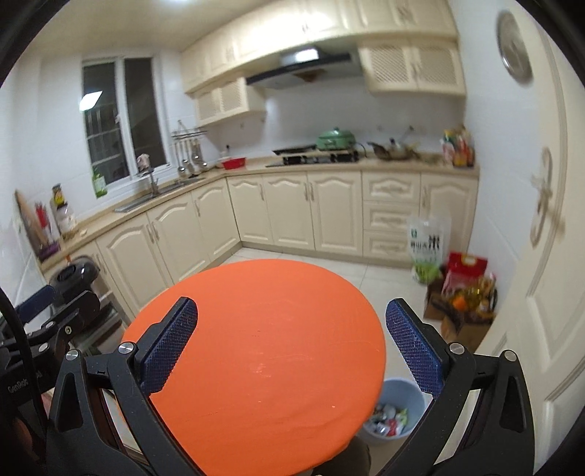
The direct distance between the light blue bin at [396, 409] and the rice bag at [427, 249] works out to 1.01 m.
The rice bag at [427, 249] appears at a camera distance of 1.29 m.
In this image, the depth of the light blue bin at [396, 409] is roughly 0.65 m.
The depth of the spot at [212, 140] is 2.38 m.
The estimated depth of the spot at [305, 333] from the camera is 0.38 m.
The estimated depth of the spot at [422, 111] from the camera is 1.40 m.
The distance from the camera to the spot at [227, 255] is 2.05 m.
